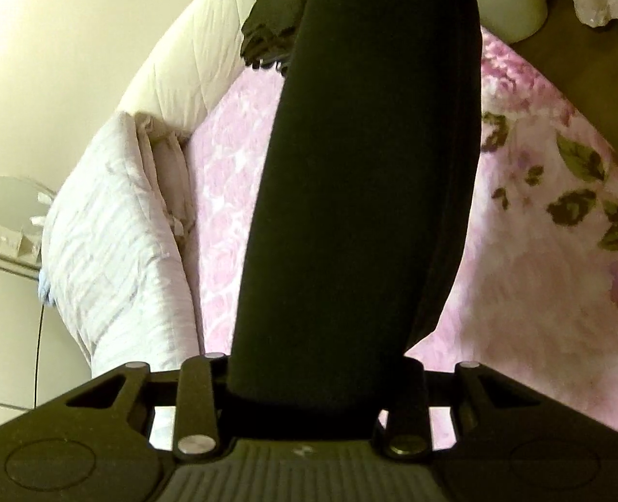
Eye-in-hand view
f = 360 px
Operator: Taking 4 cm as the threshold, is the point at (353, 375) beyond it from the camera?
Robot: Yes
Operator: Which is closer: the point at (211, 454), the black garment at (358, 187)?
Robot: The point at (211, 454)
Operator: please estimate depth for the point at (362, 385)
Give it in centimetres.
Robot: 8.5 cm
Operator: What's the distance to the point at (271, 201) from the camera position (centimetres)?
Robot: 8.7 cm
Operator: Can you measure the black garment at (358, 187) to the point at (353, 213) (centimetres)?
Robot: 0.7 cm
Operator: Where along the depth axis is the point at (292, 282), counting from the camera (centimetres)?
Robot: 8.6 cm
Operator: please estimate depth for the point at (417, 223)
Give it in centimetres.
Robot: 8.8 cm
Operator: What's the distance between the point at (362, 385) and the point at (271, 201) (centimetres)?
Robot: 5.1 cm
